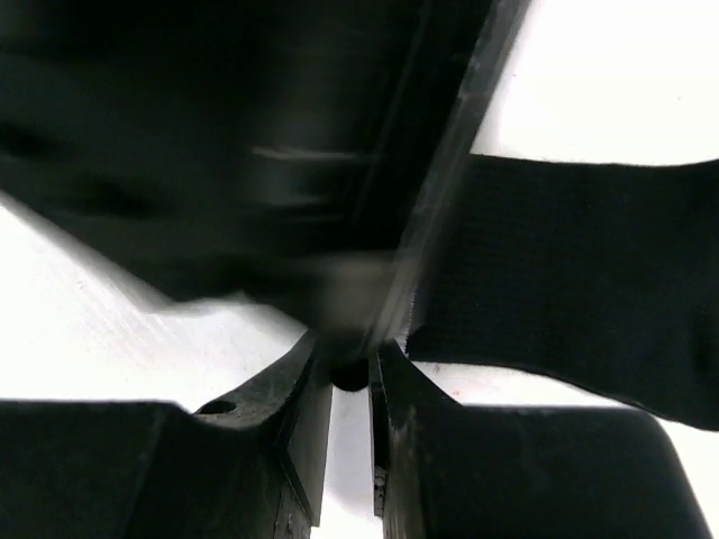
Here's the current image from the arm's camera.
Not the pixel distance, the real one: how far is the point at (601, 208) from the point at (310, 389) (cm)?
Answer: 12.0 centimetres
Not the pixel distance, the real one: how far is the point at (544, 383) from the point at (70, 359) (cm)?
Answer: 17.0 centimetres
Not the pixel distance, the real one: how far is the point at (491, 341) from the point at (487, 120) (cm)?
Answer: 7.5 centimetres
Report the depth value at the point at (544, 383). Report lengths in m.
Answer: 0.160 metres
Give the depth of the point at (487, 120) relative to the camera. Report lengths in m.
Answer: 0.149 metres
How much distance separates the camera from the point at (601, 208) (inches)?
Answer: 6.0 inches
